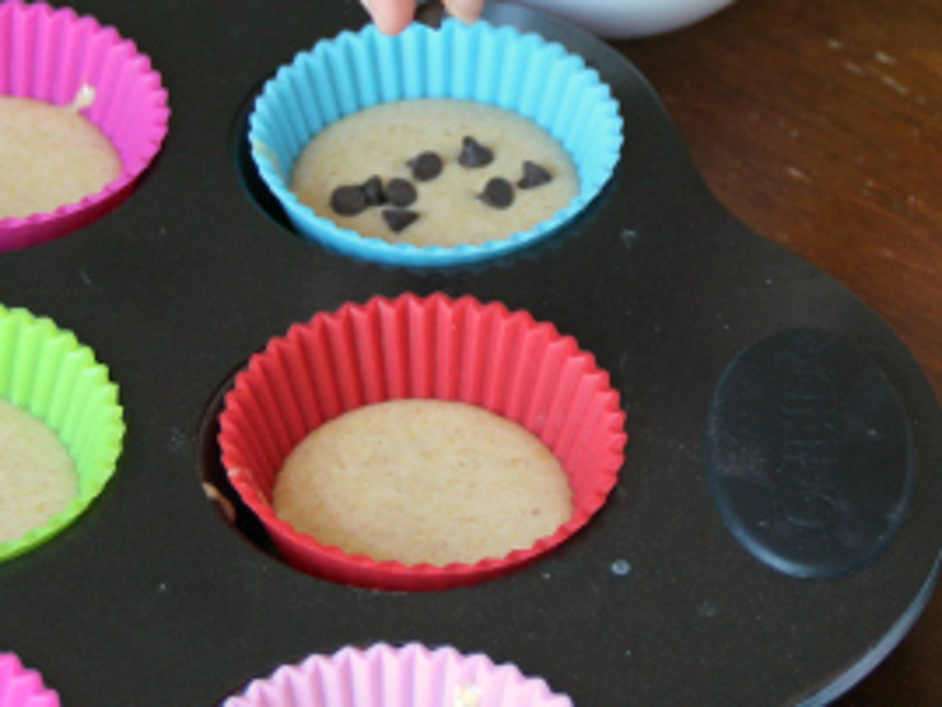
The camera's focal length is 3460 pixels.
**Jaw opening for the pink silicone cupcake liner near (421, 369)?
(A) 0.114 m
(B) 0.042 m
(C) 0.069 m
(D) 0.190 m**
C

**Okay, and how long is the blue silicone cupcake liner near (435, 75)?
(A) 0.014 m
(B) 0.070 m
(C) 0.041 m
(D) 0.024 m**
B

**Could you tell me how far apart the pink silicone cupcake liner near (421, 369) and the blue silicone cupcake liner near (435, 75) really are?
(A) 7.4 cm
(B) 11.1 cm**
A

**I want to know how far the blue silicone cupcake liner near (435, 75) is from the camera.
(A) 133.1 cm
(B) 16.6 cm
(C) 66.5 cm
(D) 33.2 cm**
C

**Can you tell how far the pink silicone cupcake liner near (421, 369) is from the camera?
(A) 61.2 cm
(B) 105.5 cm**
A

